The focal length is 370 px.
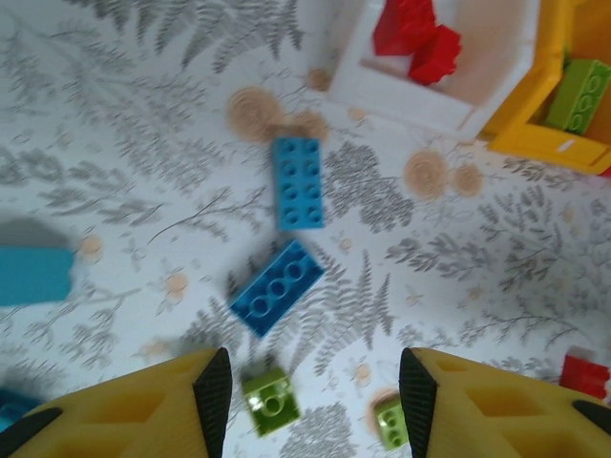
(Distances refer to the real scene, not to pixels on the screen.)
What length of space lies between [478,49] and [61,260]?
0.320m

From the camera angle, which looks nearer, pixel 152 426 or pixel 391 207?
pixel 152 426

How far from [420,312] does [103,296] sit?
23.5cm

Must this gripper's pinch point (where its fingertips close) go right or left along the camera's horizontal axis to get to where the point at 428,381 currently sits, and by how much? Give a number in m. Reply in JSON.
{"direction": "right", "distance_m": 0.022}

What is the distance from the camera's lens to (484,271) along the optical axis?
0.324 meters

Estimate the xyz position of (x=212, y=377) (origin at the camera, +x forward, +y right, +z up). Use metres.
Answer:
(0.079, -0.021, -0.032)

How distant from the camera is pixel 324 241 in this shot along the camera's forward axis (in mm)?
281

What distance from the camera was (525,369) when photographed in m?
0.336

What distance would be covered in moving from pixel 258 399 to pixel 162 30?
0.840 ft

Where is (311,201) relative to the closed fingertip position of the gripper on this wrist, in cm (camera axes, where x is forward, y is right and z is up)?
(16.4, 0.0, 5.4)

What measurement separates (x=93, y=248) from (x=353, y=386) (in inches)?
8.27

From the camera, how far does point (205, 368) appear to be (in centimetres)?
7.7

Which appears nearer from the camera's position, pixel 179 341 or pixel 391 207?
pixel 179 341

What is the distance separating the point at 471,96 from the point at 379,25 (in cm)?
8.8

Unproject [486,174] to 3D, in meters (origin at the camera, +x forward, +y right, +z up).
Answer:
(0.327, 0.157, 0.049)

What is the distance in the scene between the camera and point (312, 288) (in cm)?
27.7

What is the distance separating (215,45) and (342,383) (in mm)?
264

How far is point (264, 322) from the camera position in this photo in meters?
0.245

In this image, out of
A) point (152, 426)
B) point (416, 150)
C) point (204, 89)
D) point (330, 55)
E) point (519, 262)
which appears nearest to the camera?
point (152, 426)

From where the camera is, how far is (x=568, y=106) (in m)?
0.314

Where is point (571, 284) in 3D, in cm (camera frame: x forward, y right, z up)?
(35.4, 25.3, -5.3)

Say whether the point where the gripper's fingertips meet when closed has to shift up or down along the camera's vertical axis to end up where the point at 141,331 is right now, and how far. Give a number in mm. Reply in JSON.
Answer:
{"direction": "down", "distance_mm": 33}

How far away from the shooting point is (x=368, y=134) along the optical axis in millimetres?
294

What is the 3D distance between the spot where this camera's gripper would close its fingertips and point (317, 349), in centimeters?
19.2

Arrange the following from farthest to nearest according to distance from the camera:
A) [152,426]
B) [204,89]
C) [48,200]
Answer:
[204,89]
[48,200]
[152,426]

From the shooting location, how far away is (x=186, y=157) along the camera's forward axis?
0.830 ft

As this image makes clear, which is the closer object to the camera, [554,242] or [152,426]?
[152,426]
